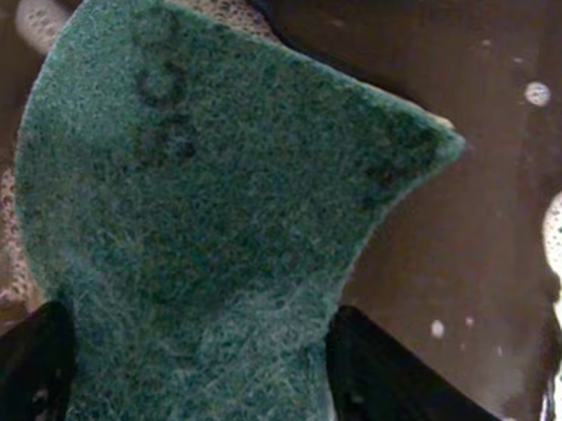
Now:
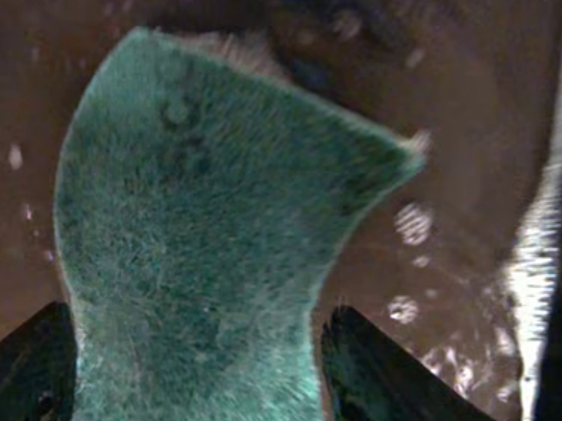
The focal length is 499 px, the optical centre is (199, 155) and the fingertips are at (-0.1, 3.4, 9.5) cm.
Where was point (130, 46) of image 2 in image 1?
[100, 0]
